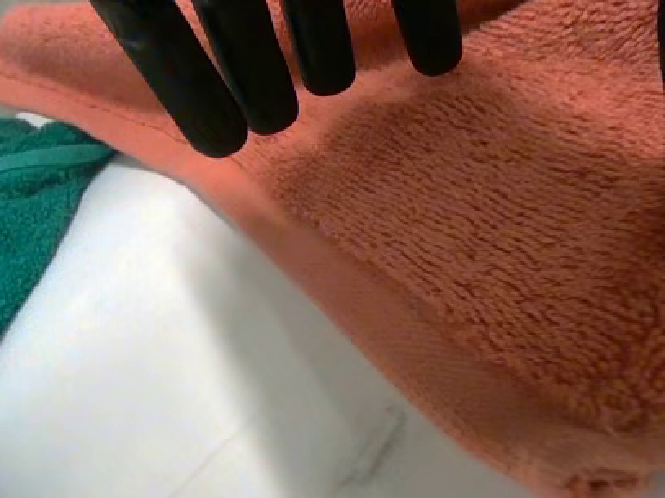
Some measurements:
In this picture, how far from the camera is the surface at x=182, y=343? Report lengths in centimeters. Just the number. 16.3
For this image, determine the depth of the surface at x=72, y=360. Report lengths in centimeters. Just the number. 18.7
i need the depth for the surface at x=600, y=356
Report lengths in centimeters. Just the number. 9.2
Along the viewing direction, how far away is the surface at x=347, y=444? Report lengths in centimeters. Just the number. 11.4
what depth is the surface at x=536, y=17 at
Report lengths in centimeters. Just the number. 14.5
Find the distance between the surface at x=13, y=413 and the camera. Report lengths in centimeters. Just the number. 18.6
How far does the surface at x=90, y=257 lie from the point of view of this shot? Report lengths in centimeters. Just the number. 22.4
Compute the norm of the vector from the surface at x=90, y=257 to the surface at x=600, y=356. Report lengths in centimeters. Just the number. 17.9
